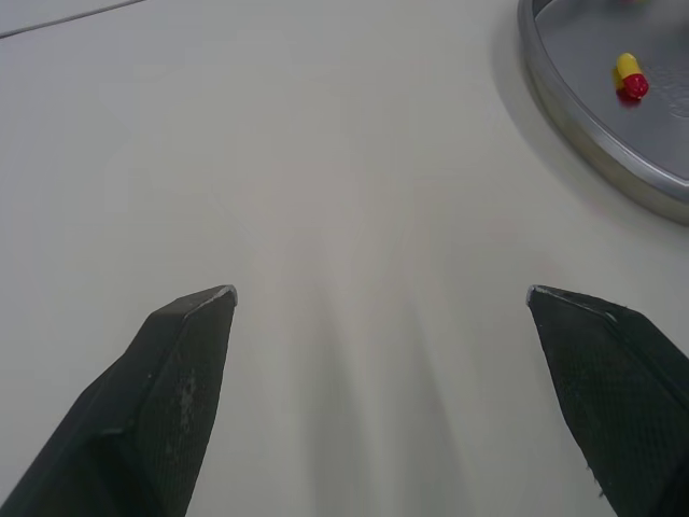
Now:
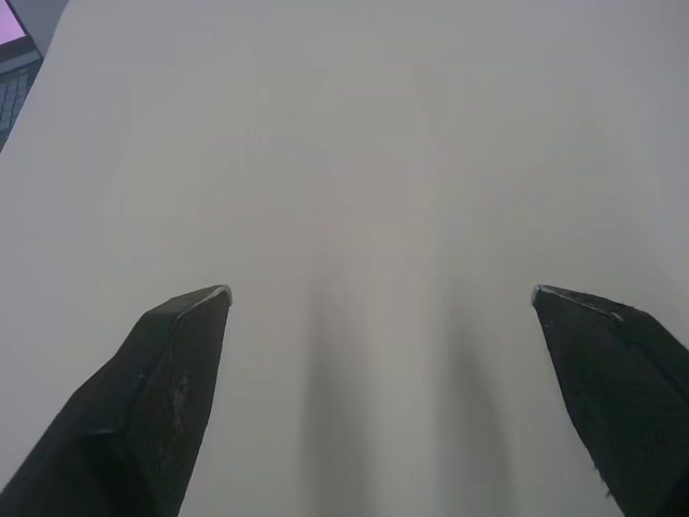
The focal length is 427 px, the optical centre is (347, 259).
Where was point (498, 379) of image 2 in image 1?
[375, 405]
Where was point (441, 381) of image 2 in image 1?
[327, 415]
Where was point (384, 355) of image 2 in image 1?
[275, 400]
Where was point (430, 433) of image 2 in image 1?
[321, 465]
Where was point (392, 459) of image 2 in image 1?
[290, 496]
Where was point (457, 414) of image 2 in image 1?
[342, 442]
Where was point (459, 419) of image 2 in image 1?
[345, 447]
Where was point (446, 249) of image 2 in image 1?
[321, 293]
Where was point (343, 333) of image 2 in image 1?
[237, 385]
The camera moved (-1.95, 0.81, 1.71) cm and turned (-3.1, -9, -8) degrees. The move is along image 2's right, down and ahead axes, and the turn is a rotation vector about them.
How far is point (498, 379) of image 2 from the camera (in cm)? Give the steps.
Match in image 1: (375, 405)
Lens distortion: small
Without the rotation = (375, 405) rotated by (3.1, 9, 8) degrees = (423, 389)
Disparity in x = 423 - 498 = -75 px
Pixels from centre = 423 - 347 = 76 px
Depth = (focal length · move right - pixels from centre · move ahead) / disparity = (427 · (-1.95) - 76 · 1.71) / (-75) = (-832.65 - 129.96) / (-75) = -962.61 / (-75) = 12.8 cm
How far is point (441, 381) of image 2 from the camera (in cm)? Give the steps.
Match in image 1: (327, 415)
Lens distortion: small
Without the rotation = (327, 415) rotated by (3.1, 9, 8) degrees = (374, 390)
Disparity in x = 374 - 441 = -67 px
Pixels from centre = 374 - 347 = 27 px
Depth = (focal length · move right - pixels from centre · move ahead) / disparity = (427 · (-1.95) - 27 · 1.71) / (-67) = (-832.65 - 46.17) / (-67) = -878.82 / (-67) = 13.1 cm
